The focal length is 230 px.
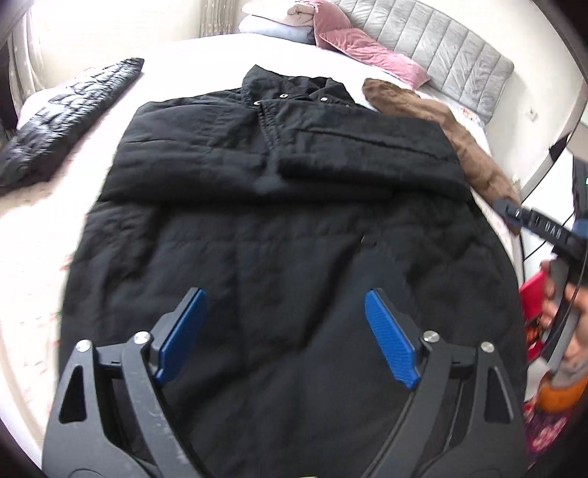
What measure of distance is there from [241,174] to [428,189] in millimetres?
242

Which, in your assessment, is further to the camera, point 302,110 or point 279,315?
point 302,110

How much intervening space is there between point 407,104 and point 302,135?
412 mm

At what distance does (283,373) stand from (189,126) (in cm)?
27.8

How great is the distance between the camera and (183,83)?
435 millimetres

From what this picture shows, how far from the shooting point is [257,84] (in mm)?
353

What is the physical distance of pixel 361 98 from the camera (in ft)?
1.733

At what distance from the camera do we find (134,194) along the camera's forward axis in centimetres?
18.7

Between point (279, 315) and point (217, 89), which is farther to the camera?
point (217, 89)

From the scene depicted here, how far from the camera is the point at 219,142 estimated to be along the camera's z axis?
9.24 inches

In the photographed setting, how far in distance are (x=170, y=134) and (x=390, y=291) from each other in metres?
0.291

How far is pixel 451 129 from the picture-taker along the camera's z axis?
0.461 m

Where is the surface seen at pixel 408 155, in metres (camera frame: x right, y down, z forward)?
(0.174, -0.107, 0.270)

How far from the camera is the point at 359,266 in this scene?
192 mm

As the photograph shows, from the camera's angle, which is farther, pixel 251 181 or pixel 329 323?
pixel 251 181

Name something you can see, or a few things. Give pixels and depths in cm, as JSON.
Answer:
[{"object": "black quilted coat", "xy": [279, 235], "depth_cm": 20.3}]

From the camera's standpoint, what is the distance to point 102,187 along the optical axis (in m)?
0.188

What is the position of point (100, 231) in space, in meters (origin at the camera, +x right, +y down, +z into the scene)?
(-0.172, 0.000, 0.159)
